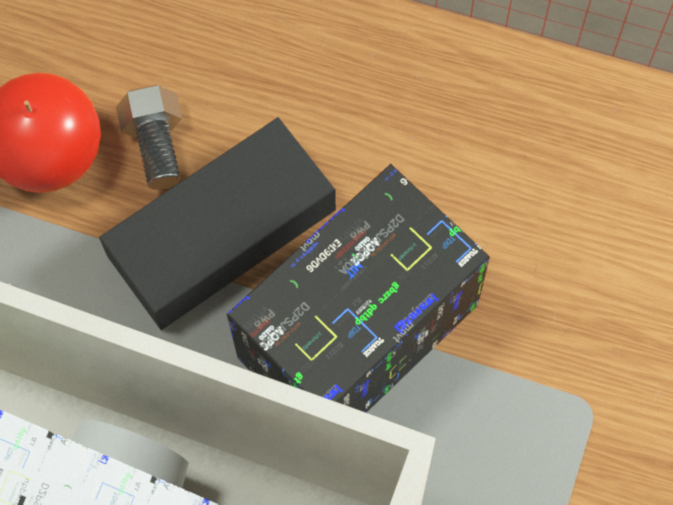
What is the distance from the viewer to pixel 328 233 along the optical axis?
0.851 meters

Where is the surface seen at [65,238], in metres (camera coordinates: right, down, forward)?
(-0.155, -0.008, 0.944)

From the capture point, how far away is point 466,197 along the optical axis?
3.121 feet

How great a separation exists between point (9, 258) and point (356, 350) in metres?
0.229

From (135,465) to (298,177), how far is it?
0.192 metres

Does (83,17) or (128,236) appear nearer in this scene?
(128,236)

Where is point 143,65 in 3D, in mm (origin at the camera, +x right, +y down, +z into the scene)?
(-115, -111, 981)

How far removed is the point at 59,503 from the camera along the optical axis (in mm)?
728

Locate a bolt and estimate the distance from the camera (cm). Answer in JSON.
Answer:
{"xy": [152, 131], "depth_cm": 94.1}

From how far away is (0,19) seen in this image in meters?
0.991

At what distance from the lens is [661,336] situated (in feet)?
3.029

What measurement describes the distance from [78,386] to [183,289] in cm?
7.7

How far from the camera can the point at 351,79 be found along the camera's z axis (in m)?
0.976

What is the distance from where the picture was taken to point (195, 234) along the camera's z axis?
0.907 m

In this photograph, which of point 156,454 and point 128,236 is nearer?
point 156,454

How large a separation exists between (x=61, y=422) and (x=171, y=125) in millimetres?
183

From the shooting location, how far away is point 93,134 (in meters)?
0.923

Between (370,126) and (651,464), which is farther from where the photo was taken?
(370,126)
